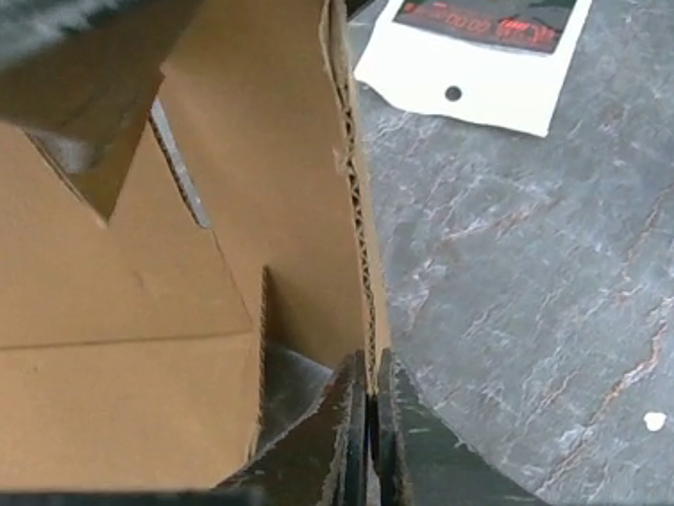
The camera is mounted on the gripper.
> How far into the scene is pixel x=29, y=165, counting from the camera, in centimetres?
It's 19.4 centimetres away.
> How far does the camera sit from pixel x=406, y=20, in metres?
I'd estimate 0.343 metres.
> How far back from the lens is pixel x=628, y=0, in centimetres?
Approximately 33.9 centimetres.
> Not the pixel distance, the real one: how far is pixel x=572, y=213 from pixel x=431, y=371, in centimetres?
Close to 8.9 centimetres.
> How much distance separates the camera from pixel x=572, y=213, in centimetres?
The camera is 28.0 centimetres from pixel x=572, y=213.
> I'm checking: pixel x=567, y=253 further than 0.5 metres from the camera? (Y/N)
N
